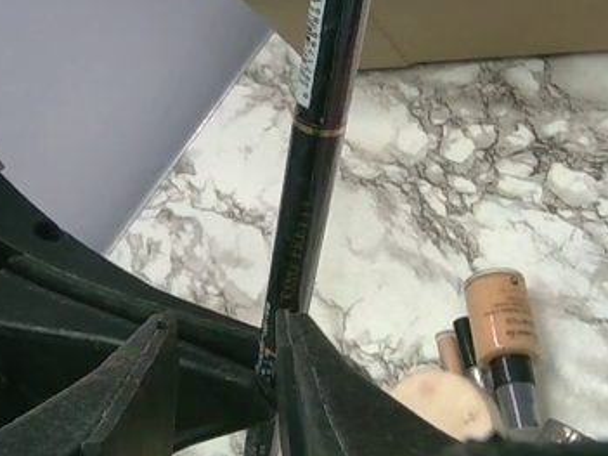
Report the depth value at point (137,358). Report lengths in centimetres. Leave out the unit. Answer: 11.2
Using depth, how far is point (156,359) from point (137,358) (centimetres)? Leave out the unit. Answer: 0.3
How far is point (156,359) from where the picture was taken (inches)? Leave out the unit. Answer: 4.4
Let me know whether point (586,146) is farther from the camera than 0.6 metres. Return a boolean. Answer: False
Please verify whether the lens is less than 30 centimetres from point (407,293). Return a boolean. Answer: False
